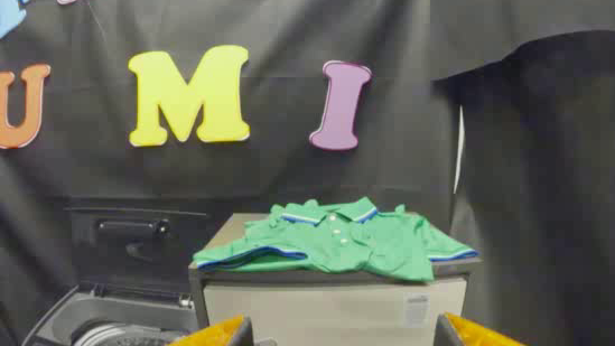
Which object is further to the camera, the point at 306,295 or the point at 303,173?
the point at 303,173

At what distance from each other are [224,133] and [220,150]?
0.056m

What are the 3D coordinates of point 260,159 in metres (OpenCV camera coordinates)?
(-0.135, -0.044, 1.028)

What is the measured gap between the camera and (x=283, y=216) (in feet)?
2.036

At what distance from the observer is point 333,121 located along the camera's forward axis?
103.3 centimetres

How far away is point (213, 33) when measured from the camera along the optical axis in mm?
953

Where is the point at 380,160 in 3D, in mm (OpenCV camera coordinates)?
(214, -42, 1053)

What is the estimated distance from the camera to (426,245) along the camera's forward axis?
492 millimetres

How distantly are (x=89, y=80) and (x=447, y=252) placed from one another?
3.590 feet

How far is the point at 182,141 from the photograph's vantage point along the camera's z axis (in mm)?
995

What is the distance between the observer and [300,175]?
105.0 centimetres

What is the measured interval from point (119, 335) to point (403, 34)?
116.8 cm

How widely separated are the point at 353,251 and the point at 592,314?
51.4cm

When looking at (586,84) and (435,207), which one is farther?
(435,207)

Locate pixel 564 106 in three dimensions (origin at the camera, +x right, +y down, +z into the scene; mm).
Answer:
(487, -151, 555)

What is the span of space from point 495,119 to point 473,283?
0.550m

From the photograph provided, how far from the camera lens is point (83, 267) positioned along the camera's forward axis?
39.85 inches

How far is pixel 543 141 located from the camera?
62.9cm

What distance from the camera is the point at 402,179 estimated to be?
1.038 meters

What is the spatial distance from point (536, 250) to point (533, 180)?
180 millimetres
